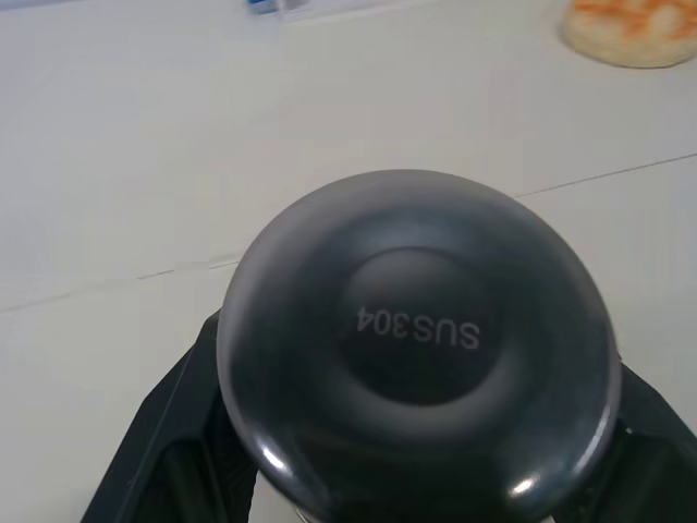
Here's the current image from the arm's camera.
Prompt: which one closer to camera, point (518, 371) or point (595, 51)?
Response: Point (518, 371)

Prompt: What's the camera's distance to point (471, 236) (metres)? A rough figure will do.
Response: Roughly 0.06 meters

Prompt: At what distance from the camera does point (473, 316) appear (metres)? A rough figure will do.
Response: Roughly 0.06 meters

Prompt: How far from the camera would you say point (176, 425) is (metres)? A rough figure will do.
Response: Roughly 0.06 meters

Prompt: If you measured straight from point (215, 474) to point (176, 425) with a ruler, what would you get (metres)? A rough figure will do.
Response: Roughly 0.01 meters

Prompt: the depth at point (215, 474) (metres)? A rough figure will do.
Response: Roughly 0.06 meters

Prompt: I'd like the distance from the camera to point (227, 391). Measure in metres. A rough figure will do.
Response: Roughly 0.06 meters

